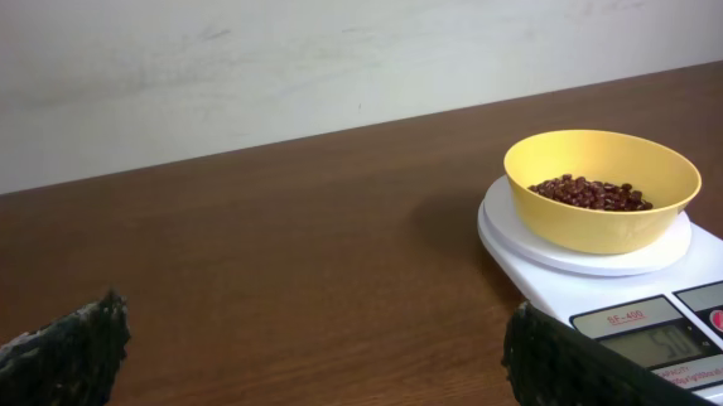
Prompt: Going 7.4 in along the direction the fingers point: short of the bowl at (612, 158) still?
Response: Yes.

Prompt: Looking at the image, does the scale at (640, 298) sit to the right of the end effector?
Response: Yes.

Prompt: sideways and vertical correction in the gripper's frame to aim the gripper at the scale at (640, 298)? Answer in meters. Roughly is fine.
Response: 0.21 m right; 0.11 m down.

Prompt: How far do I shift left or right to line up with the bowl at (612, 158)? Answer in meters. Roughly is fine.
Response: 0.24 m right.

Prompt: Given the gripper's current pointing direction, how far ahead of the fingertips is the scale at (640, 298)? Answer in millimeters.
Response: About 134 mm.

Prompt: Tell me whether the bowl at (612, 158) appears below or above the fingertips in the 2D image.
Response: Above.

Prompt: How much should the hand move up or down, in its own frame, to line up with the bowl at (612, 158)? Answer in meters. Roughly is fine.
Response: 0.06 m down.

